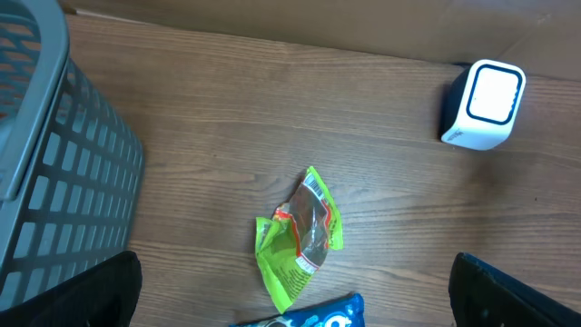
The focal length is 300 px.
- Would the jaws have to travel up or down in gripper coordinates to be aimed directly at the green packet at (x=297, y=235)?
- Down.
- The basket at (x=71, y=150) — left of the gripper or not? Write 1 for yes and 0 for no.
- 1
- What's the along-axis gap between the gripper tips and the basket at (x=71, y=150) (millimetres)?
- 175 millimetres.
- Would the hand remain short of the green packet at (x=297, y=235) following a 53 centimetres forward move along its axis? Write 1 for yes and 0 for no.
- 0
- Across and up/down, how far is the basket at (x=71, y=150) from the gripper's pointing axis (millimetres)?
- 203 millimetres to the left, then 34 millimetres down.
